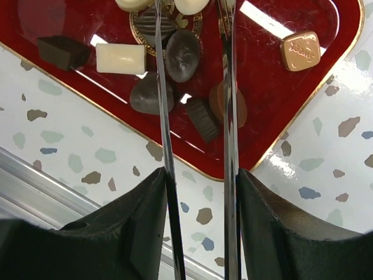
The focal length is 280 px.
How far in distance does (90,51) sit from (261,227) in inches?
7.64

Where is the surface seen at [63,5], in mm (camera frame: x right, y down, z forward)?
(-93, -102, 215)

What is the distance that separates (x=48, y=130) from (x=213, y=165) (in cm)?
15.0

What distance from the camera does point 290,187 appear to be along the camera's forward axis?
0.782ft

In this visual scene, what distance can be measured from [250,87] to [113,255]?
18.0 cm

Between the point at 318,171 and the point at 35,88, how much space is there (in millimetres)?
252

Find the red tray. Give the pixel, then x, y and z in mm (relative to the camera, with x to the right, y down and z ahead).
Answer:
[38,5], at (-113, -103, 218)

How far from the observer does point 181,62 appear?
0.197 m

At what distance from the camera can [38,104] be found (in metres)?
0.246

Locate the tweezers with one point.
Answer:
(162, 109)

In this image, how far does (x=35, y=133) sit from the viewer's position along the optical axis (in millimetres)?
255

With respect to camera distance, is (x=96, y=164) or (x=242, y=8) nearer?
(x=242, y=8)

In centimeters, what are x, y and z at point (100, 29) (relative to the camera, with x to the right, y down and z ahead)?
(-6.6, -8.5, 21.7)

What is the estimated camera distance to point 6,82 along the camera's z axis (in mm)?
243

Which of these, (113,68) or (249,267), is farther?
(113,68)

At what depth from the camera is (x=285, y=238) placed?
63 mm

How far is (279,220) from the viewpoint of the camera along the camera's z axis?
3.07 inches

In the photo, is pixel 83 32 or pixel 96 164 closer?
pixel 83 32

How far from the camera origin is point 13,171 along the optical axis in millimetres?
270
